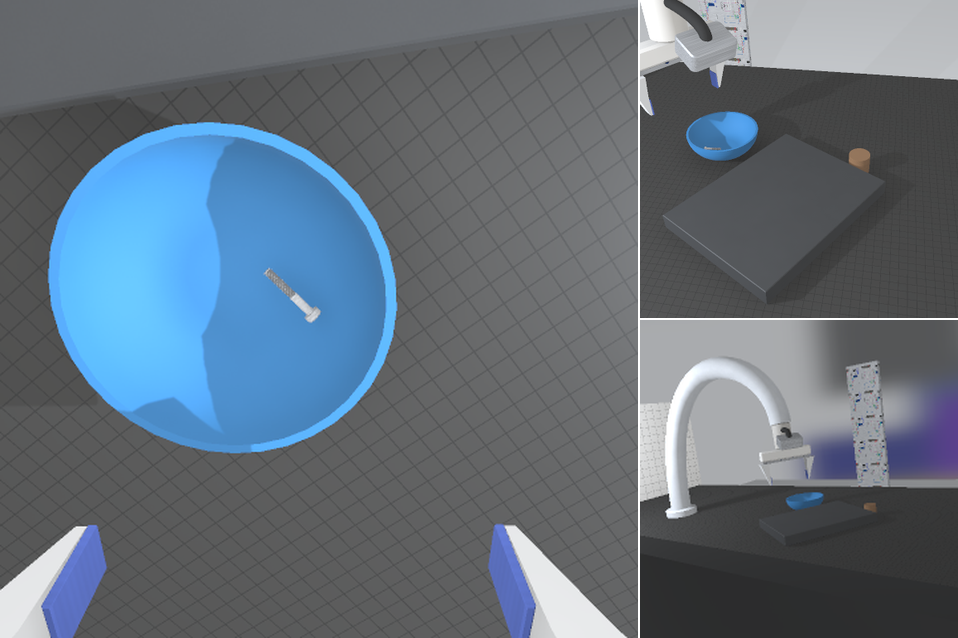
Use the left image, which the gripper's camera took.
How far does the bolt at column 294, row 297 lie from the point of view of this shot? No need to be exact. -> Roughly 18 cm from the viewpoint.
Estimate the camera's range to point column 402, row 80. No need to be exact. -> The camera is 16 cm from point column 402, row 80.
What's the camera depth reading for the bowl at column 206, row 294? No need to be exact. -> I'd say 18 cm.
